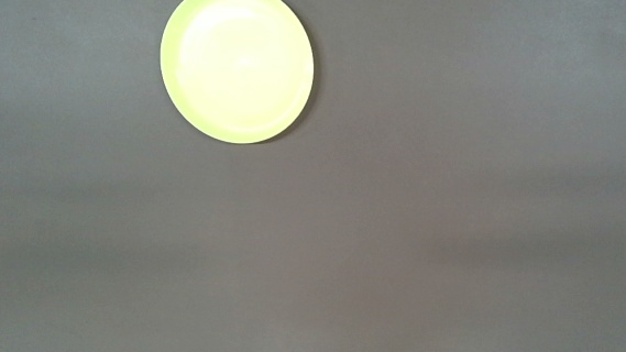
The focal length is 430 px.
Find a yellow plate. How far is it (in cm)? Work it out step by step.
Pixel: (235, 45)
Edges: (161, 62), (313, 62)
Apparent size = 313 - 161 = 152 px
Actual size ≈ 18.4 cm
Distance from the camera = focal length * actual size / apparent size = 430 * 18.4 / 152 = 52.1 cm
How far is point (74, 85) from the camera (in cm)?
53.6
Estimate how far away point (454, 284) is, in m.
0.615
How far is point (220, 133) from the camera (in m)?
0.544
